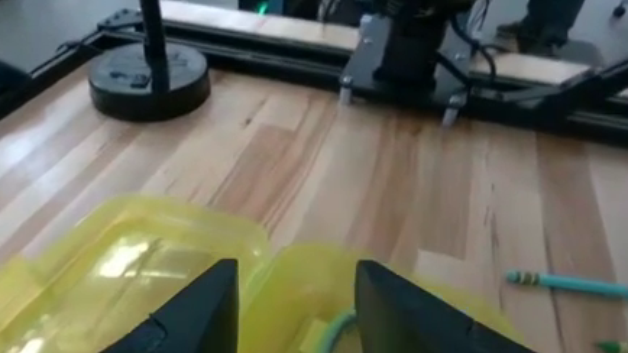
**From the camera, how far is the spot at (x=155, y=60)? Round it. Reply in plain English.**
19in from the camera.

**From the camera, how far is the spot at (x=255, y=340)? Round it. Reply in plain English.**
11in from the camera.

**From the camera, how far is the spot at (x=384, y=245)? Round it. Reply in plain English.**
14in from the camera.

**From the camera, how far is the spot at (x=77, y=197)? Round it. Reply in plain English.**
14in from the camera.

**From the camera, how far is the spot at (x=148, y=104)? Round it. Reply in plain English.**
17in from the camera.

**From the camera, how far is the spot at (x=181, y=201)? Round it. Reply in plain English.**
14in from the camera.

